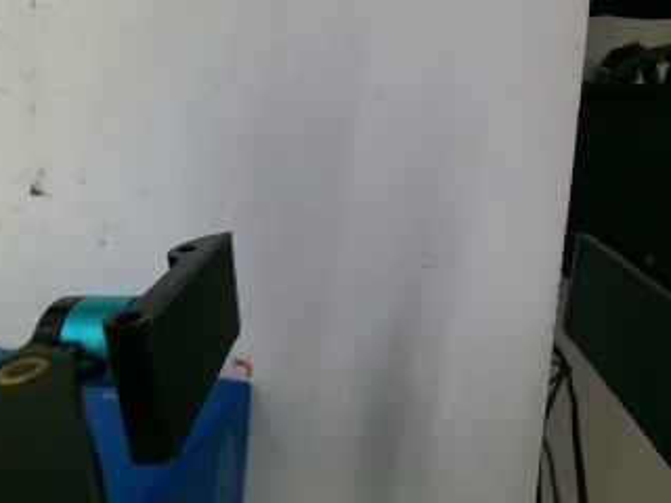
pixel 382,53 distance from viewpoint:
21 centimeters
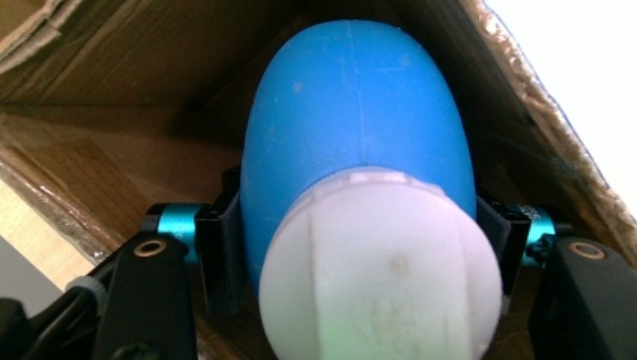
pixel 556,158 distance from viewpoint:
7 centimeters
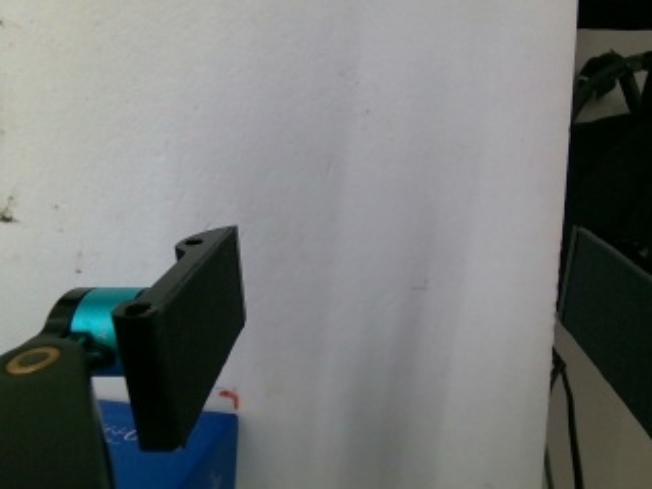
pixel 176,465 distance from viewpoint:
17 centimeters
